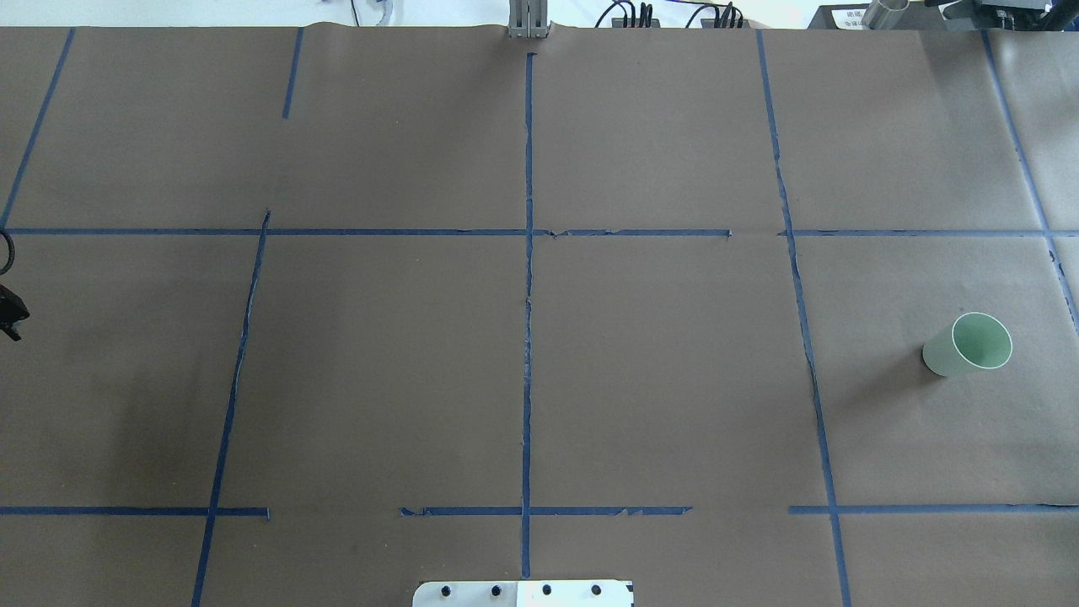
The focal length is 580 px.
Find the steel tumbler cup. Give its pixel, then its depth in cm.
(877, 16), 107.9 cm
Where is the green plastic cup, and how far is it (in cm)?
(976, 341), 80.0 cm
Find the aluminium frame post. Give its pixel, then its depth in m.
(528, 18), 0.992 m
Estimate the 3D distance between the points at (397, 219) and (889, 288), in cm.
74.7
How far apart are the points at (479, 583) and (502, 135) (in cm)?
66.6
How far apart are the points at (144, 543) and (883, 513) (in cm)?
94.3
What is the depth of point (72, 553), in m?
0.73
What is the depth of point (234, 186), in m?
0.93
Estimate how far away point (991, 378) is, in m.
0.82
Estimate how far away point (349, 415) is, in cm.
79.7
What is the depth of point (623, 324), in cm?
84.8
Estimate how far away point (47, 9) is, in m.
1.18
